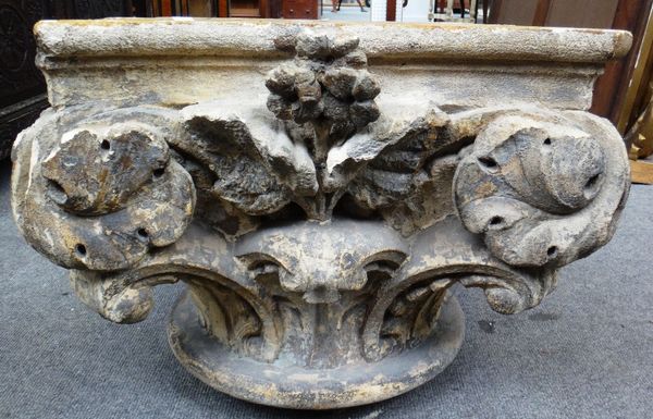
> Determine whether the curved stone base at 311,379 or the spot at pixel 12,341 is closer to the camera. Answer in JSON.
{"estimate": "curved stone base at 311,379"}
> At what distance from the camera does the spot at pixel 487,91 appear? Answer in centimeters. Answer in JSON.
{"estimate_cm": 86.9}
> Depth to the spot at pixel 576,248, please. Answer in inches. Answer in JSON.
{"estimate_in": 33.8}
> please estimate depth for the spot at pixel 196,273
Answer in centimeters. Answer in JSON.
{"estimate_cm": 89.3}
